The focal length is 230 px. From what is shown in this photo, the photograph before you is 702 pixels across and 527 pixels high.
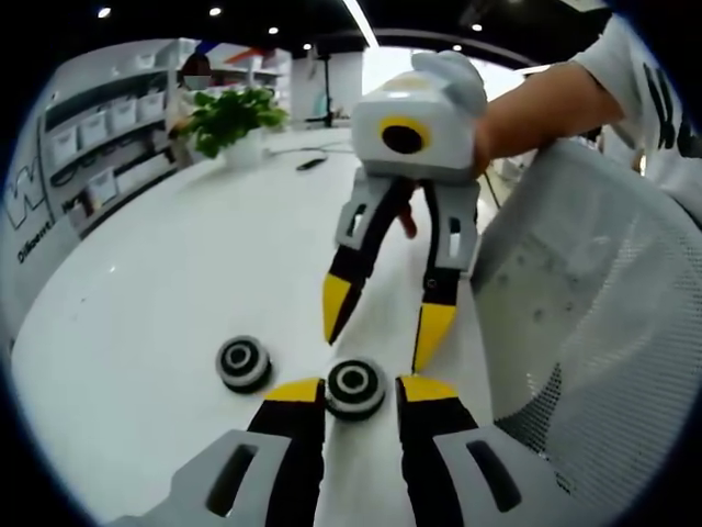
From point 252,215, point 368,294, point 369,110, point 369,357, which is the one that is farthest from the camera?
point 252,215

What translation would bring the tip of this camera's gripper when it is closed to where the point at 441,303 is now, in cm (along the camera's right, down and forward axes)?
(4.7, -3.9, 1.7)

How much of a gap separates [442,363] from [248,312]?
0.173 meters

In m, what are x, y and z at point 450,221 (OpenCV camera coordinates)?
(0.059, -0.031, 0.139)

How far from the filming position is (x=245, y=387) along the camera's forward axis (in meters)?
0.132

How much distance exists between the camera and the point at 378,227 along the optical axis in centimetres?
16.7

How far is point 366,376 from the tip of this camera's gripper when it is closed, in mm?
20

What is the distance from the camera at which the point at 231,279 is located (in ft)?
0.764

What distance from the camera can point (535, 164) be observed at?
0.182 metres

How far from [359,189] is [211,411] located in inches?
7.87

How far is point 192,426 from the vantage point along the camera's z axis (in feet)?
0.357

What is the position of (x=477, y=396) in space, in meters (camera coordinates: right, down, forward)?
(0.087, 0.092, 0.135)

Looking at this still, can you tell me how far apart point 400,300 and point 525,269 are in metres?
0.142

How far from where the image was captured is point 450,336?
0.587 feet

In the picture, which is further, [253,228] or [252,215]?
[252,215]

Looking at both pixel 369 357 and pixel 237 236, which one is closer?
pixel 369 357

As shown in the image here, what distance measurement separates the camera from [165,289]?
218 mm

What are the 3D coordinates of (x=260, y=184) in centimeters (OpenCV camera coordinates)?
(-22.7, -20.0, 48.9)

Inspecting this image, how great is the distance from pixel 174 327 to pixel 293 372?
13.8cm

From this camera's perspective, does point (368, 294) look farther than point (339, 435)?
Yes

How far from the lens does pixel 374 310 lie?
0.203 meters

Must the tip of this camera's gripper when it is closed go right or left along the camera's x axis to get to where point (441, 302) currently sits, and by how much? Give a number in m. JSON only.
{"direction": "right", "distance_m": 0.047}

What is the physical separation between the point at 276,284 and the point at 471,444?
0.215m

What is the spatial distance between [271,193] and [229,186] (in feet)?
0.588

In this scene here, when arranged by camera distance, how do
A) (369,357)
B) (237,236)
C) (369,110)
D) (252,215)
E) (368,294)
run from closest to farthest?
(369,110), (369,357), (368,294), (237,236), (252,215)

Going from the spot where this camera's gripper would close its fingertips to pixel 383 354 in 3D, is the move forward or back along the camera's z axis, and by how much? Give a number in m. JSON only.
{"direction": "forward", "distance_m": 0.053}

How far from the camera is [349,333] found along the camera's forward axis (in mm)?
184
